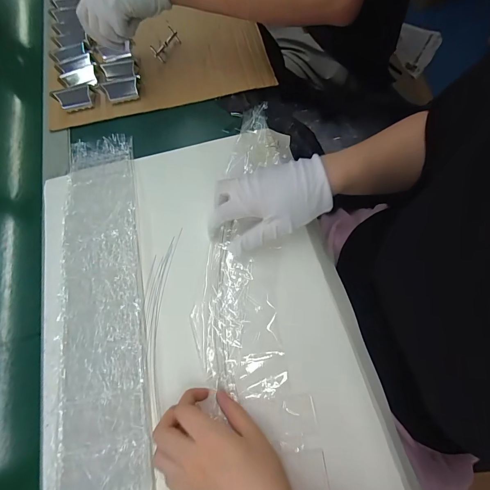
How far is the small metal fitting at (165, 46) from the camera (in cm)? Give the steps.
Edges: (176, 31), (155, 57)
True size ≈ 5.6 cm
Size in the image = √((176 − 155)² + (57 − 31)²) = 33 px
Focal length ≈ 310 px
Distance from the camera = focal length × true size / size in the image = 310 × 5.6 / 33 = 52.6 cm
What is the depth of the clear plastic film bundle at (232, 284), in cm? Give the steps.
Edges: (249, 110), (245, 399)
True size ≈ 36.9 cm
Size in the image = √((249 − 245)² + (399 − 110)²) = 289 px
Distance from the camera = focal length × true size / size in the image = 310 × 36.9 / 289 = 39.6 cm
